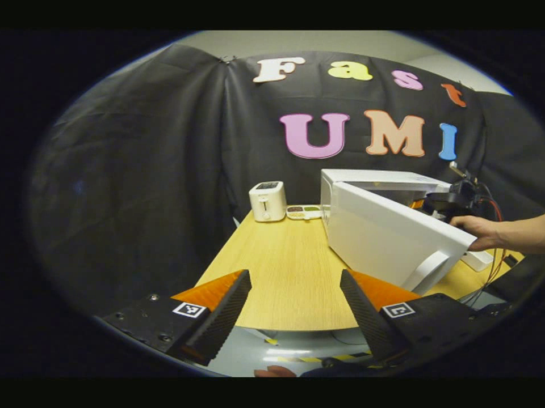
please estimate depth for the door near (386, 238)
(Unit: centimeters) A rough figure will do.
about 24 cm
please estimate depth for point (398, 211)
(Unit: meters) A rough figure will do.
about 0.21 m
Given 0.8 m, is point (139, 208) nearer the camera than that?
yes
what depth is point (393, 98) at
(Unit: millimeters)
about 579 mm
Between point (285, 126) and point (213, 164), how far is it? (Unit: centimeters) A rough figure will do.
about 38 cm
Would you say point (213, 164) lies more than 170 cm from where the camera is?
no
